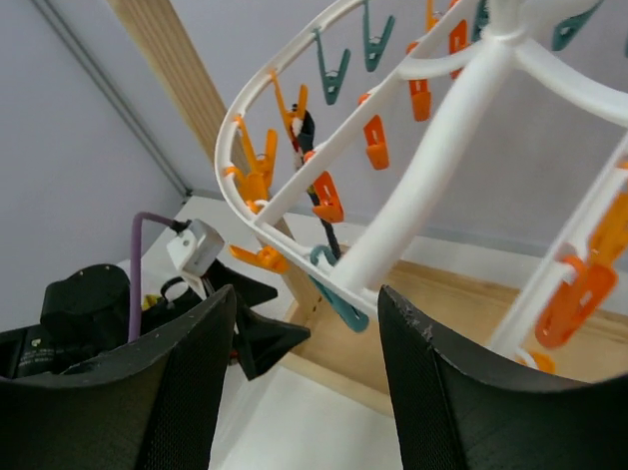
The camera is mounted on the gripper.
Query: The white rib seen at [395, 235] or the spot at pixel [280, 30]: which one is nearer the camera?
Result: white rib seen at [395, 235]
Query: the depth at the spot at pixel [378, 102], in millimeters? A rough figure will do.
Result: 279
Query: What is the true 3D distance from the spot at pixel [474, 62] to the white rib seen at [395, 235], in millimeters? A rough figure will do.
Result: 107
